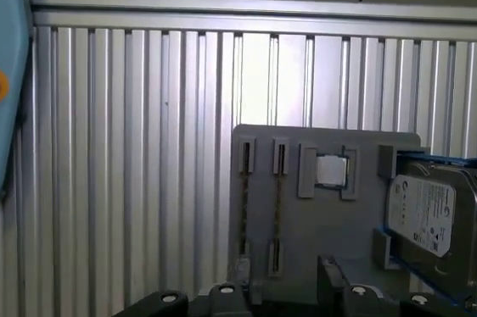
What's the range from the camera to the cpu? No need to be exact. about 14 inches
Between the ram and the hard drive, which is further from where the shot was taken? the ram
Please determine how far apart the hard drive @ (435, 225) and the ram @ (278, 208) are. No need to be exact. about 6 inches
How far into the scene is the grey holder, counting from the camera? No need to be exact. about 15 inches
